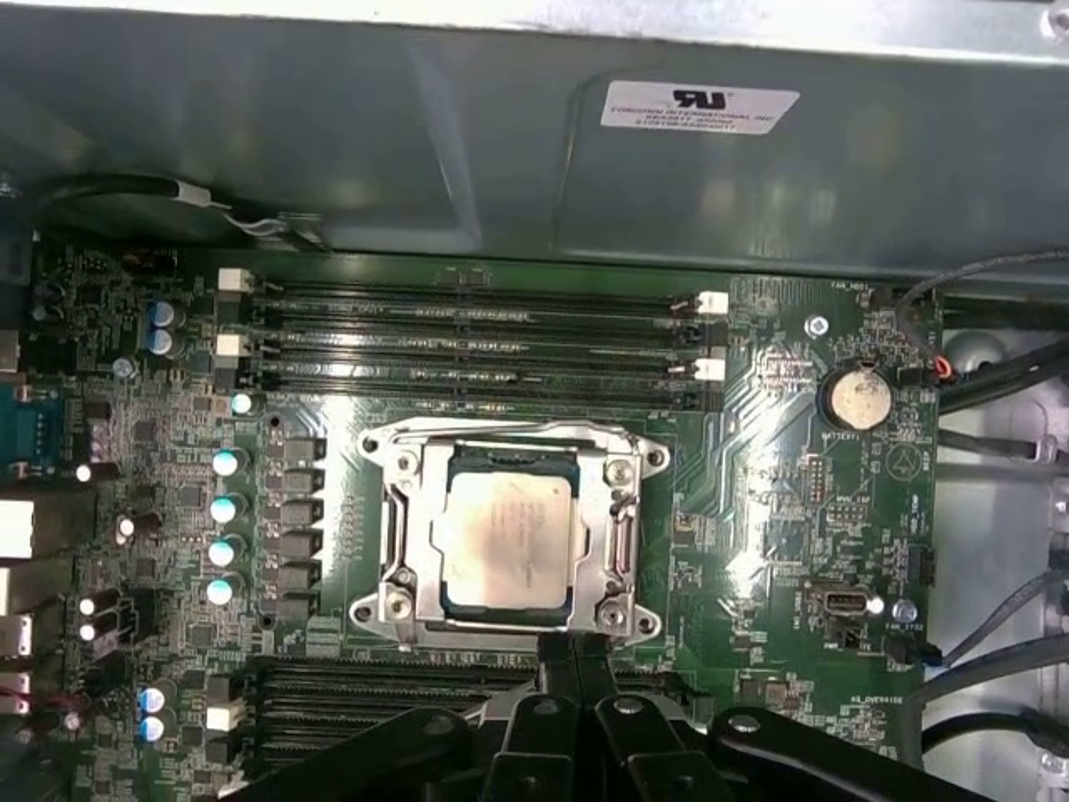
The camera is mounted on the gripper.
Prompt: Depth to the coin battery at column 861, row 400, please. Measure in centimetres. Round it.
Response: 22 cm

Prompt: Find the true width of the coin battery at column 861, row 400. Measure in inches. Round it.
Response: 1 in

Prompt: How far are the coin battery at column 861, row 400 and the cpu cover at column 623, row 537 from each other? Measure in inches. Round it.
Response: 4 in

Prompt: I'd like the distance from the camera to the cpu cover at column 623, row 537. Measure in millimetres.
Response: 214 mm

